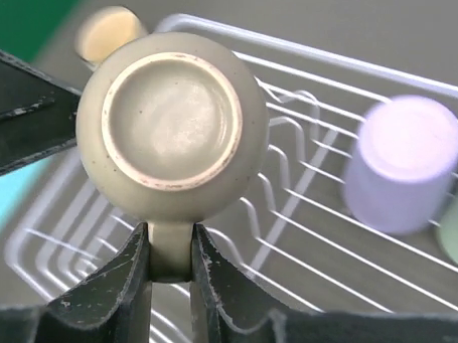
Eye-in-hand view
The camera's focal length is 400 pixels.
Prompt: Would a gripper starting at the left edge of the image have less or more risk of hitting the lavender tumbler at (405, 165) than one at the right edge?
a) less
b) more
Response: a

Prompt: With the camera turned upside down around its lens axis, which side of the lavender tumbler at (405, 165) would the olive-tan mug at (173, 126) be on, right or left?
a) left
b) right
Response: b

